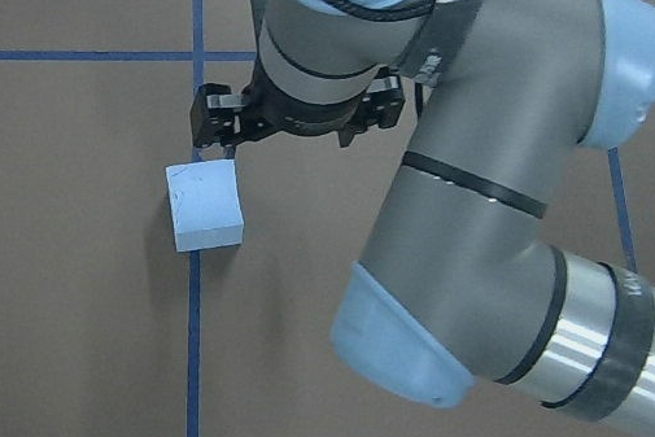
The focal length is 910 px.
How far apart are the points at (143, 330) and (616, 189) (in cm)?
46.1
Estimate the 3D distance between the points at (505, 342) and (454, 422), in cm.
38.0
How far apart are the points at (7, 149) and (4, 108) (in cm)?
4.6
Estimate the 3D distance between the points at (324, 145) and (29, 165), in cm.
28.1
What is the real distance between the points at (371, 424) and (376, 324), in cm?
37.6
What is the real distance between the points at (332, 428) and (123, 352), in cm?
19.2
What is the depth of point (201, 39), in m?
0.904
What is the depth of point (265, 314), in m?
0.808
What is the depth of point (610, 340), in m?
0.430
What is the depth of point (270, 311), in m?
0.810
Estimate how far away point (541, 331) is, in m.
0.430
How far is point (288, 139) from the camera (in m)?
0.869
